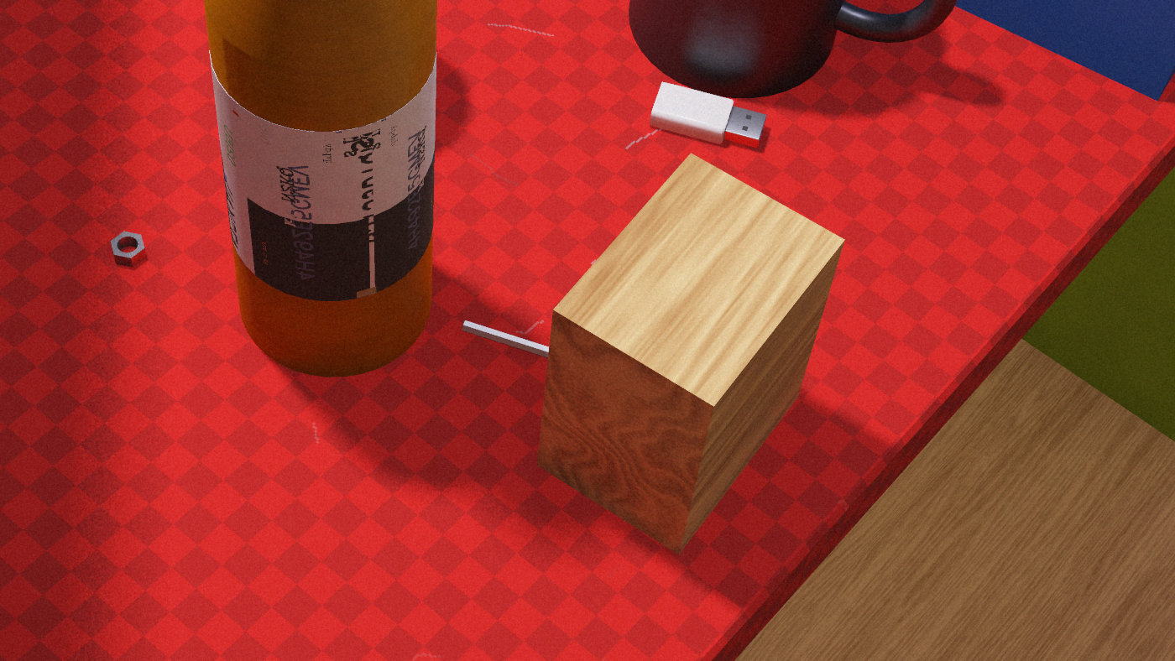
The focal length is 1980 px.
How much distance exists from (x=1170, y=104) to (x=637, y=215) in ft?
0.812

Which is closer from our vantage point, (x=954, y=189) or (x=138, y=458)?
(x=138, y=458)

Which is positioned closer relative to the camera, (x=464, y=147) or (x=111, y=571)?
(x=111, y=571)

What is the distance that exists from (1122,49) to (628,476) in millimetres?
256

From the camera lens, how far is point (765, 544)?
0.585 m

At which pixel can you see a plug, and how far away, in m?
(705,116), 0.668 m

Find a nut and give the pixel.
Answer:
[127,242]

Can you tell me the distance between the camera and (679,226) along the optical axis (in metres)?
0.548

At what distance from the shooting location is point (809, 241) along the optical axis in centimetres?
54.8

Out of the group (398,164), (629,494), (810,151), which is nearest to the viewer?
(398,164)

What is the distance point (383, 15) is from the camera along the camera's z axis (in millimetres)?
492

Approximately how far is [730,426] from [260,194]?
5.65 inches

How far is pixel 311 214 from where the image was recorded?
54.1cm

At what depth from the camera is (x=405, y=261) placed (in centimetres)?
57.6

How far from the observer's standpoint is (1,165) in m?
0.644

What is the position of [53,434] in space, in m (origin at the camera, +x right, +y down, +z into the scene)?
(-0.158, 0.031, 0.588)

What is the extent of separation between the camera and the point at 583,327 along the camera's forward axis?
1.725ft

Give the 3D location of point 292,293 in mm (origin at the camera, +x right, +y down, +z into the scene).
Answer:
(-85, -11, 573)

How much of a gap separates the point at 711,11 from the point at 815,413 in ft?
0.460
